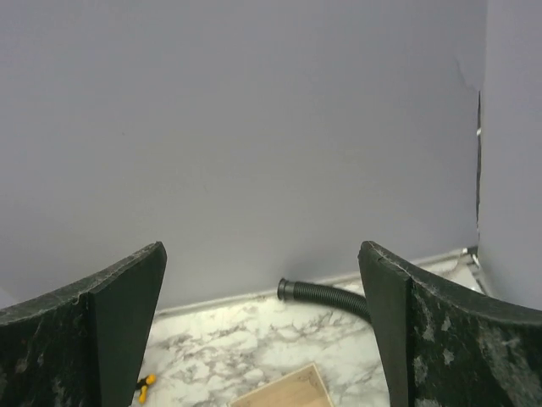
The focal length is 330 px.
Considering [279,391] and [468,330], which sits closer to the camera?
[468,330]

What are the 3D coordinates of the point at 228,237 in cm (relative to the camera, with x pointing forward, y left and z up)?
(76.9, 10.5, -7.4)

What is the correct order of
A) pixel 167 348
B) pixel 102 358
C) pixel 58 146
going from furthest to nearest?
pixel 167 348
pixel 58 146
pixel 102 358

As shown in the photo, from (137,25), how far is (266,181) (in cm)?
34.5

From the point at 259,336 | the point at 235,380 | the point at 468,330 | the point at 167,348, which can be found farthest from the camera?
the point at 167,348

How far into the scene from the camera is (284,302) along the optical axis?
821 mm

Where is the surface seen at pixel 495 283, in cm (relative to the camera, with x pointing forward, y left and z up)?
(67.2, -45.5, -15.9)

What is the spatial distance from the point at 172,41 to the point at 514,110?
20.70 inches

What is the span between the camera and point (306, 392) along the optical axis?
62.9cm

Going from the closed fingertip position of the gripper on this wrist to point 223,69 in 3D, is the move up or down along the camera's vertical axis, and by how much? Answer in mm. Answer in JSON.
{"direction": "up", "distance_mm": 244}

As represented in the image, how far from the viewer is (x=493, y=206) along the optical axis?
2.075ft

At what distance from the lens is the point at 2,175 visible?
0.67 meters

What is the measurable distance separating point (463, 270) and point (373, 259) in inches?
28.64

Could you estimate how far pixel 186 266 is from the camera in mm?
828

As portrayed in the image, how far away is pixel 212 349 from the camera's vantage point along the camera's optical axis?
782mm

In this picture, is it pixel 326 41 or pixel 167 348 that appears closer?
pixel 326 41

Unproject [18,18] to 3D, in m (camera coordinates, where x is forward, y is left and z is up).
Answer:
(0.502, 0.390, 0.286)

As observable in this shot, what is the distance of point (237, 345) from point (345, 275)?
0.31 meters

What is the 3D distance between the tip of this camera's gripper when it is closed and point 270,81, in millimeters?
466

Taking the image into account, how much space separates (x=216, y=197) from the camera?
2.300 ft

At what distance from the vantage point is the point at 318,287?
0.77 metres

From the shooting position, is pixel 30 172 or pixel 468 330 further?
pixel 30 172

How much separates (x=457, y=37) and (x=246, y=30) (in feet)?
1.08

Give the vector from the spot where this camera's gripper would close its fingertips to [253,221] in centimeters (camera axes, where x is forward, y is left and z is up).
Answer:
(58.9, 3.8, -1.6)

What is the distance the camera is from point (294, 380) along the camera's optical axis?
0.64 metres

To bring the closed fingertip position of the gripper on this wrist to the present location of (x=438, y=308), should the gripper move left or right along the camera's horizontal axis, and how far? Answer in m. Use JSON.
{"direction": "right", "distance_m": 0.046}

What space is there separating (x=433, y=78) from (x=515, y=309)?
0.57 meters
